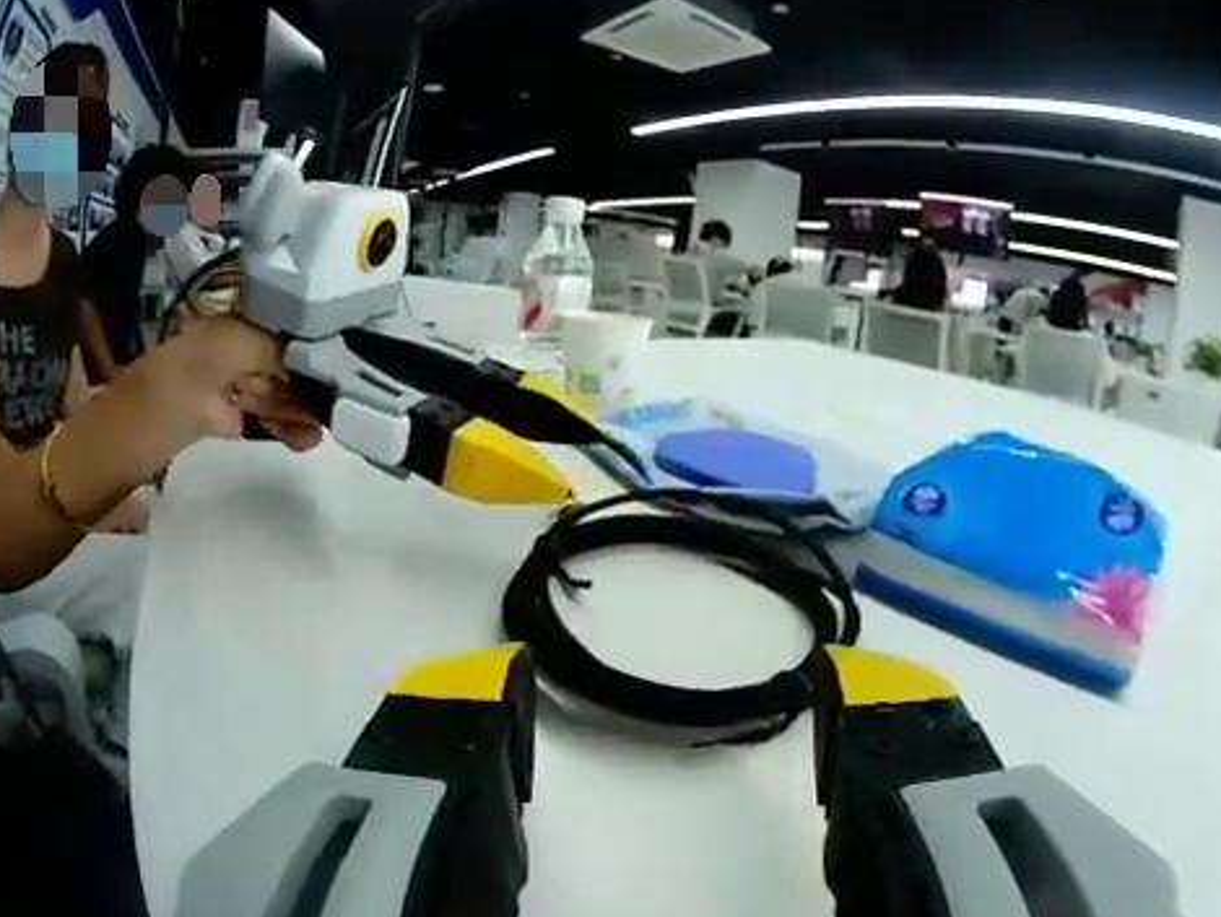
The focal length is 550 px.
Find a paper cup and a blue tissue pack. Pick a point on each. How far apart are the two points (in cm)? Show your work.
Paper cup: pixel (598, 341), depth ≈ 40.9 cm
Blue tissue pack: pixel (1014, 544), depth ≈ 18.0 cm
Offset in the image plane ≈ 21.2 cm
Depth offset = 40.9 − 18.0 = 22.9 cm
Distance = √(offset in the image plane² + depth offset²) = √(21.2² + 22.9²) = 31.2 cm
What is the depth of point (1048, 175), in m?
3.558
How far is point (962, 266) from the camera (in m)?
2.929
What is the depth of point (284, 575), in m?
0.179
